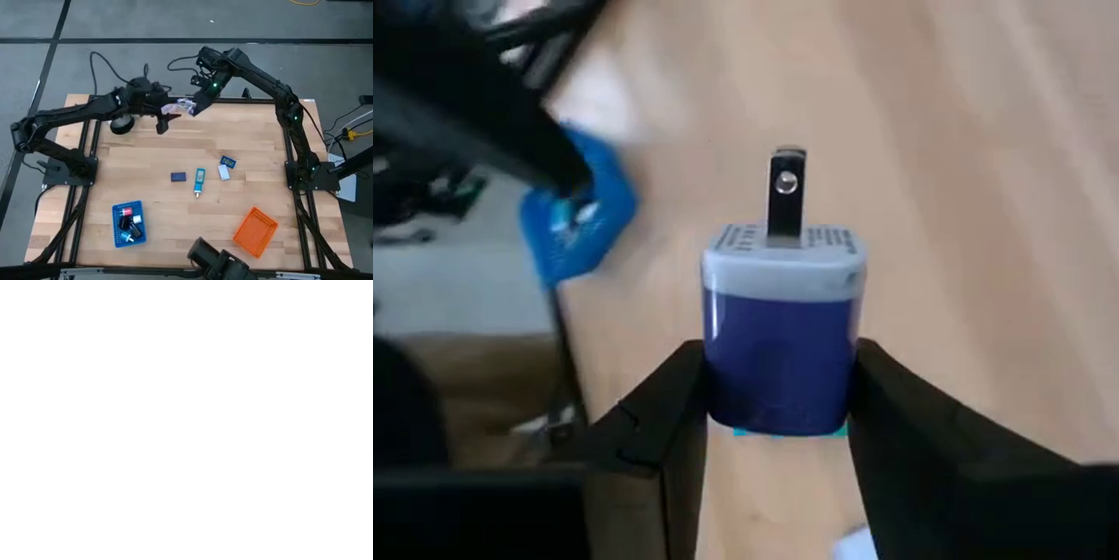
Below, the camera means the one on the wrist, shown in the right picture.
- Judge whether the spot at (678, 242) lies more than 21 centimetres away from the camera.
- yes
- Taking the prongs located at (786, 190) as the reference, how far behind it is the spot at (807, 214) in depth (centimeters)? Answer in a sentence.
- It's 28.3 centimetres farther away.
- Which is the more distant of the spot at (1056, 45) and the spot at (713, 68)? Answer in a sentence.
- I'd go with the spot at (713, 68).
- what is distance between the prongs located at (786, 190) and the spot at (973, 221)
Answer in centimeters. Answer in a sentence.
- It's about 24.0 centimetres.
- Compute the depth of the spot at (973, 221) in camera coordinates. Answer in centimeters. Answer in a sentence.
- I'd estimate 29.8 centimetres.
